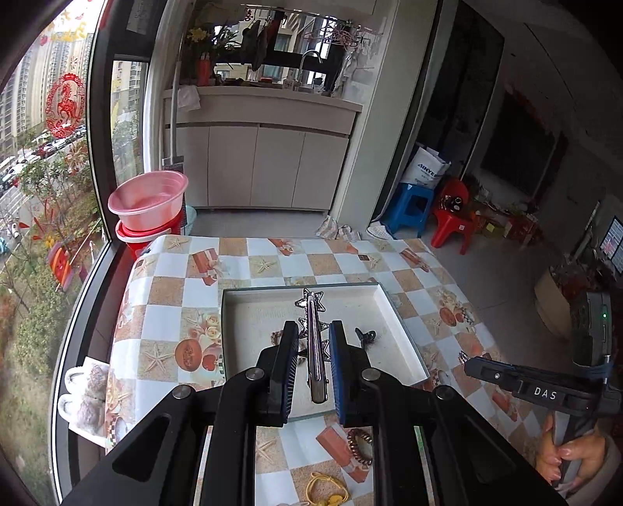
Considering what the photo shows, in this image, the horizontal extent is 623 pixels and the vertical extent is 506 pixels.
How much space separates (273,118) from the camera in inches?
46.56

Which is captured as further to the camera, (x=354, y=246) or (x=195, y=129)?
(x=195, y=129)

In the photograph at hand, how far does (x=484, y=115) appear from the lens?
1.52m

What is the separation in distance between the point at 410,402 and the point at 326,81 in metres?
2.11

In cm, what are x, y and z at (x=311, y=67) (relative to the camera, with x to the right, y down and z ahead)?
(-1.9, -151.4, 137.4)

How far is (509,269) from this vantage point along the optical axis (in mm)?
1961

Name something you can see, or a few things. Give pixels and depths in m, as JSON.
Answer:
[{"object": "silver star hair clip", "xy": [314, 343], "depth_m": 0.121}]

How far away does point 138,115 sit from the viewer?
90.2 cm

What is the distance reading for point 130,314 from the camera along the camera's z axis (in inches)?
11.96

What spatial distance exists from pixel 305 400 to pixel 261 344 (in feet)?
0.35

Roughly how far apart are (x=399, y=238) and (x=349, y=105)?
1.05m

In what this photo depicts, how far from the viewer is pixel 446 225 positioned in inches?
67.78

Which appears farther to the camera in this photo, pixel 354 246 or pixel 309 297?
pixel 354 246

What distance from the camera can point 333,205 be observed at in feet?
5.59

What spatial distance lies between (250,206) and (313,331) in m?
1.57

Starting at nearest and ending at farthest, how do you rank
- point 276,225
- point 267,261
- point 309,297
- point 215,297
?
point 309,297
point 215,297
point 267,261
point 276,225

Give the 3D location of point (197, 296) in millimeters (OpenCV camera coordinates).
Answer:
(-199, 51, 374)

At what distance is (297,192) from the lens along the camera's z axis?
62.13 inches
